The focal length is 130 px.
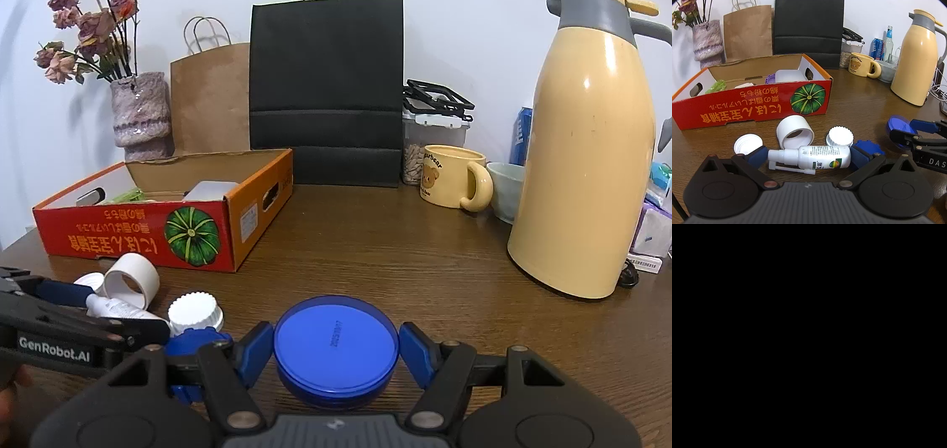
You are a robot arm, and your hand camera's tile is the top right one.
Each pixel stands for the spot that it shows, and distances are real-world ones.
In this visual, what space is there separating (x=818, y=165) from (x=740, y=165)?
0.080 meters

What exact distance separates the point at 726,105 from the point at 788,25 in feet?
1.155

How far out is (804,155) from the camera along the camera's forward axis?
12.9cm

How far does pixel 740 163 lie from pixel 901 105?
38.9cm

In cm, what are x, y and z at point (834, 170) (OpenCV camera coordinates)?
(3.3, 7.0, 14.9)

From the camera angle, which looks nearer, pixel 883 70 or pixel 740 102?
pixel 740 102

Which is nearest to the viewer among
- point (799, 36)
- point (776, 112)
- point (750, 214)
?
point (750, 214)

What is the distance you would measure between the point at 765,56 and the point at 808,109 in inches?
9.55

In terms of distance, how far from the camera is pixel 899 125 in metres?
0.171

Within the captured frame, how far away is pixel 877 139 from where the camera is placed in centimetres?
19.5

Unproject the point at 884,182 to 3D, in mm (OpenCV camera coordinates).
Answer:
(41, 36, 53)

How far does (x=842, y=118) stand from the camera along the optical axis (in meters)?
0.238

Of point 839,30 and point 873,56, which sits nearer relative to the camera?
point 839,30

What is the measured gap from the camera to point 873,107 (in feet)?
0.902

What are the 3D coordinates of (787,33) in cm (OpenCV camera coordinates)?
(-7.4, -28.2, 37.7)

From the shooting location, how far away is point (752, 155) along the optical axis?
4.14 inches

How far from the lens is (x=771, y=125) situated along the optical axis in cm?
21.0

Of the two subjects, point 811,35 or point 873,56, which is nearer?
point 811,35

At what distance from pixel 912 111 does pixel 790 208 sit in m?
0.381

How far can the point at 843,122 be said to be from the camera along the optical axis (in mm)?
228

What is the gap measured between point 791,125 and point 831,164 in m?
0.064

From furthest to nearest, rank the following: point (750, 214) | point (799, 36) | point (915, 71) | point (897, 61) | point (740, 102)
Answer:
1. point (897, 61)
2. point (799, 36)
3. point (915, 71)
4. point (740, 102)
5. point (750, 214)

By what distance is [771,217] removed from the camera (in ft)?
0.118
